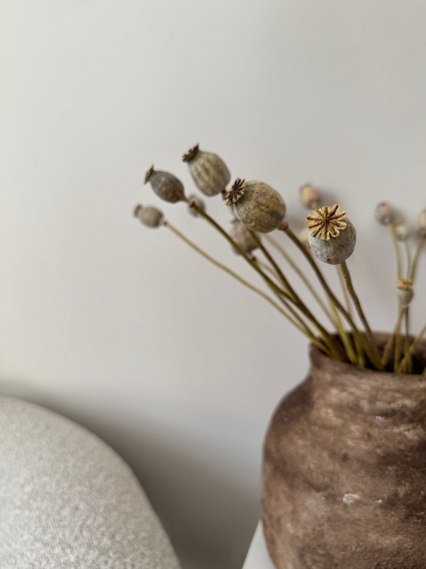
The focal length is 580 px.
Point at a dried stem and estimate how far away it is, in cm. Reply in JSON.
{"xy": [243, 283], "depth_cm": 48.3}
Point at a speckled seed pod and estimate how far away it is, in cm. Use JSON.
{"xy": [331, 235], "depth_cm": 32.1}
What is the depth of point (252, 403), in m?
0.654
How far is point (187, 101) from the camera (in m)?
0.560
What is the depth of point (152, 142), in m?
0.580
